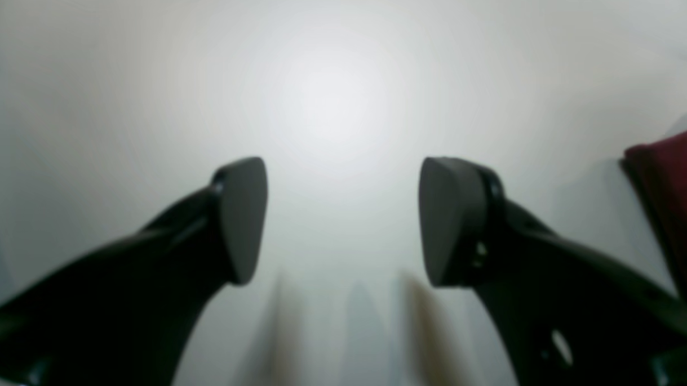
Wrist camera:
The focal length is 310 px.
Camera distance of the spot at pixel 419,155 in millimeters? A rough figure will do.

184

Give me the depth of the spot at pixel 452,358. (in millimeters) A rough figure will do.

156

Of the two, the spot at pixel 321,381 and the spot at pixel 17,171, which one is farther back?

spot at pixel 17,171

Find the distance between the spot at pixel 310,312 and the camera. (in millimeters) A rough figure will do.

166

How far is the spot at pixel 400,270 located from the spot at pixel 452,358 in millimeters? A rough figure will do.

51

What's the z-distance of the spot at pixel 288,336 from the camera in millimeters? A rough figure will do.

163

